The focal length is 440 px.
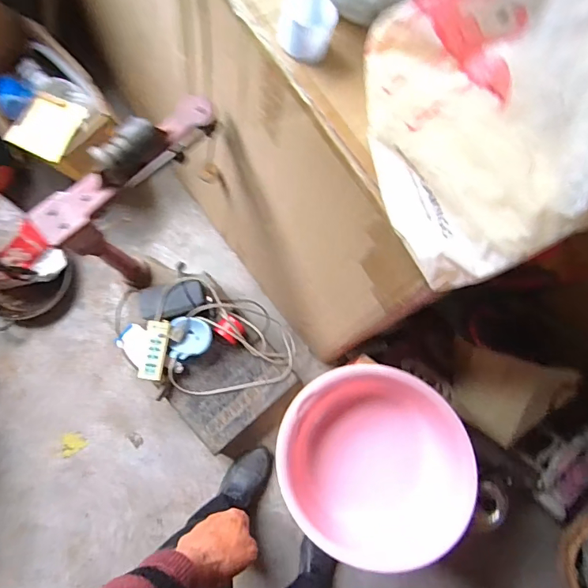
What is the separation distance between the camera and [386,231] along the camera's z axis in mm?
606

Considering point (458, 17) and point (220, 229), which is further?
point (220, 229)

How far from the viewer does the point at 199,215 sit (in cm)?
135.3

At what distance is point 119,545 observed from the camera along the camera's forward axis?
47.56 inches

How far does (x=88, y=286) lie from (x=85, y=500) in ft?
1.942

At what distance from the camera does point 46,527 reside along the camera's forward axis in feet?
3.934

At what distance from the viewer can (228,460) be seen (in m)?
1.236

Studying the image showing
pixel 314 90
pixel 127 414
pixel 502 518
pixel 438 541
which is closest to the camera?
pixel 314 90

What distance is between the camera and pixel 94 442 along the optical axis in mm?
1246

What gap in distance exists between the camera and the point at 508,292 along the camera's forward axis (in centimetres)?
113.3

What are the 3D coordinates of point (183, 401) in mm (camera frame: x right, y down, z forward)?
(-290, 285, 1172)

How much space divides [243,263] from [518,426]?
835 mm

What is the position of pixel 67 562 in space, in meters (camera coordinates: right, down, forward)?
(-0.603, 0.716, 1.182)

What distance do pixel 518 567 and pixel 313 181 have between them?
1.201 meters

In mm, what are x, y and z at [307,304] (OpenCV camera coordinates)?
(32, 27, 1078)

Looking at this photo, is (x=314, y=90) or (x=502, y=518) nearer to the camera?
(x=314, y=90)

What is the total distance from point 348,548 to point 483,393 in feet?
1.588

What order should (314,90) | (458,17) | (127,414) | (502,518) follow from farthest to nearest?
(127,414)
(502,518)
(314,90)
(458,17)

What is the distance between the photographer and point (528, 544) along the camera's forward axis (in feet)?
3.902

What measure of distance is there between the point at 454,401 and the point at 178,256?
0.867 metres

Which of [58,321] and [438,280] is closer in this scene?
[438,280]

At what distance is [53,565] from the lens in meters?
1.175

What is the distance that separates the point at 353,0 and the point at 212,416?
96.3cm
